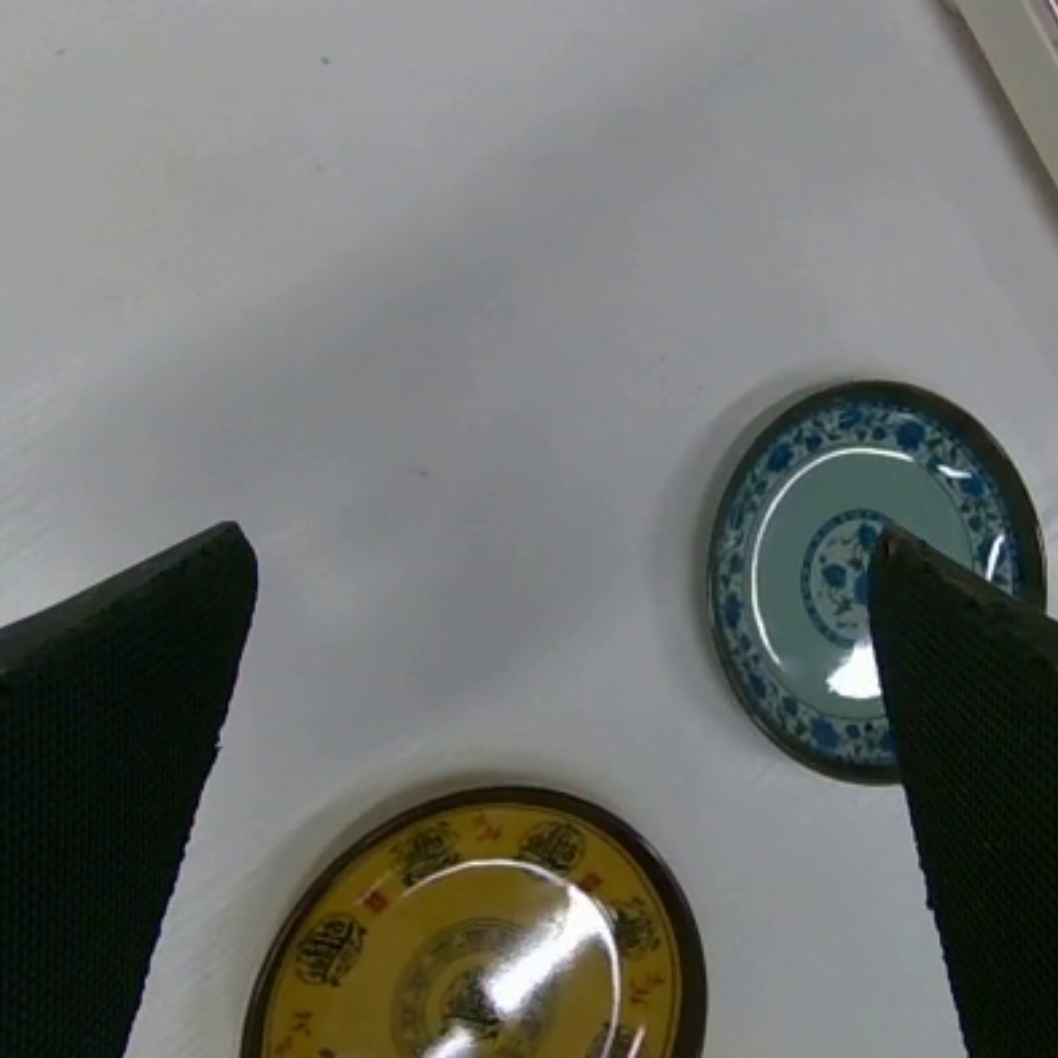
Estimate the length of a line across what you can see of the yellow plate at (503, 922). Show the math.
Actual span ≈ 13.4 cm
Edges: (288, 922), (691, 922)
Span in the image = 691 − 288 = 403 px
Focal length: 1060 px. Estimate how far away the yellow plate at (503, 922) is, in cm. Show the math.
Depth = focal length × actual span / span in the image = 1060 × 13.4 / 403 = 35.2 cm
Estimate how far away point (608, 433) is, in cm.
38.1
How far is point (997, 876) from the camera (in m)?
0.098
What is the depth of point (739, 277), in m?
0.406
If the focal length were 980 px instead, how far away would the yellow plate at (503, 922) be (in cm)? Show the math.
Depth = focal length × actual span / span in the image = 980 × 13.4 / 403 = 32.6 cm
